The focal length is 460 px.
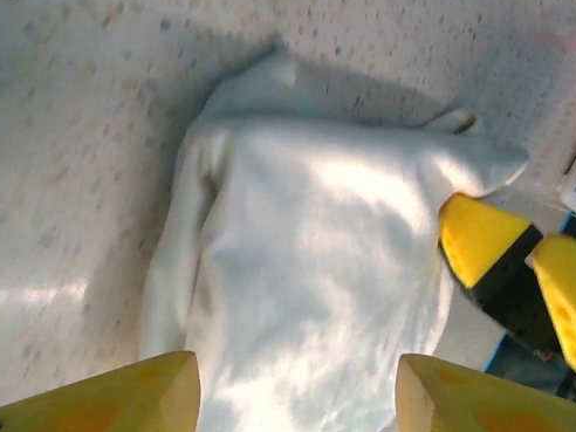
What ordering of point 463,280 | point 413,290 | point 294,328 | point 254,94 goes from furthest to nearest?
point 463,280 > point 413,290 > point 294,328 > point 254,94

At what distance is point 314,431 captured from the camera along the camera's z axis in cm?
24.5

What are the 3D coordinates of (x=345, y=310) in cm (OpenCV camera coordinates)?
(2.7, 4.4, 21.1)

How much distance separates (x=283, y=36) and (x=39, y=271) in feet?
0.35

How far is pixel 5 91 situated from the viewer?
104 mm

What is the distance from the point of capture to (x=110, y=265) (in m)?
0.14

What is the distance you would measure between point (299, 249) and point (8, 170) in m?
0.10

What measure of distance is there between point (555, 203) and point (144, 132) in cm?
54.1

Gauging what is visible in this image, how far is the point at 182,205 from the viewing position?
0.464 ft

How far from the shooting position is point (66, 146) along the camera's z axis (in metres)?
0.12

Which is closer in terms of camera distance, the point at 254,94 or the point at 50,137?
the point at 50,137

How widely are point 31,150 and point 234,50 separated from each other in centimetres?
6.6

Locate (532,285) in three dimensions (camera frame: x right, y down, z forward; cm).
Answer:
(15.4, 4.4, 28.6)

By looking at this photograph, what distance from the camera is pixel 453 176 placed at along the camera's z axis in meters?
0.24

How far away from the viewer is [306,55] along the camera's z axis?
16.3cm

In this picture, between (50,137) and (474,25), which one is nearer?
(50,137)

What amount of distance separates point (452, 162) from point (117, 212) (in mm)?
170

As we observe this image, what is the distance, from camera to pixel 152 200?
146 mm

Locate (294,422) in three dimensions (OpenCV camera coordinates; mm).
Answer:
(3, 102, 226)

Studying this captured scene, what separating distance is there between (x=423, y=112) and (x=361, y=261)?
8.9 cm

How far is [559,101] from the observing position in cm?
38.5

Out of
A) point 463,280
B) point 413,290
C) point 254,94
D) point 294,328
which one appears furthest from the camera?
point 463,280
